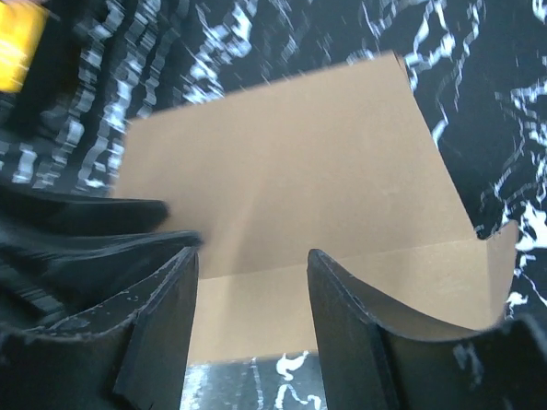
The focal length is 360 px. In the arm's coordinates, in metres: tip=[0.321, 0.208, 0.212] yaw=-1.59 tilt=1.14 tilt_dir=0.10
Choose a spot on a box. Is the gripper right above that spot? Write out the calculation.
Box: at (322, 159)
Going straight down, the gripper lands at: (284, 271)
Error right in the image ≈ 0.027 m
Error up in the image ≈ 0.078 m
Image right, in the arm's axes = (cos(yaw), sin(yaw)) = (cos(-1.59), sin(-1.59)) = (-0.019, -1.000)
Image up, in the arm's axes = (-sin(yaw), cos(yaw)) = (1.000, -0.019)
Move = error right × image right + error up × image up = 0.027 × (-0.019, -1.000) + 0.078 × (1.000, -0.019) = (0.077, -0.028) m
New position = tip + move = (0.321, 0.208) + (0.077, -0.028) = (0.398, 0.180) m
Length of the move = √(0.077² + (-0.028)²) = 0.082 m
Lined up (within 0.02 m)? 0.082 ≥ 0.02, so no
